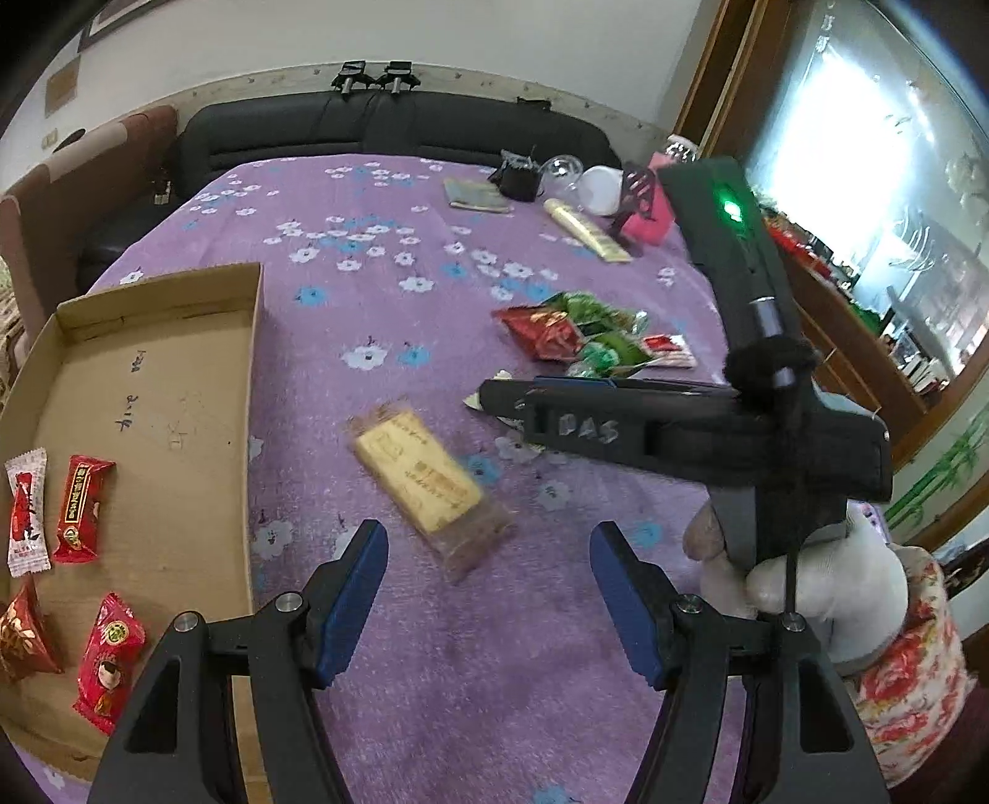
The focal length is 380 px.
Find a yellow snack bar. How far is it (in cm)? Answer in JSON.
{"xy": [427, 480], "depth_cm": 17.7}
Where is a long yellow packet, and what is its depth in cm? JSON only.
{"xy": [588, 229], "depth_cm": 42.1}
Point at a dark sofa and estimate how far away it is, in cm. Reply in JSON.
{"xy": [384, 124], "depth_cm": 100.3}
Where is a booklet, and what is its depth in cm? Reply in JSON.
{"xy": [476, 195], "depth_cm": 44.8}
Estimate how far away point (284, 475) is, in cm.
16.8
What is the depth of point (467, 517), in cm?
17.4
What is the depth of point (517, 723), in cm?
12.1
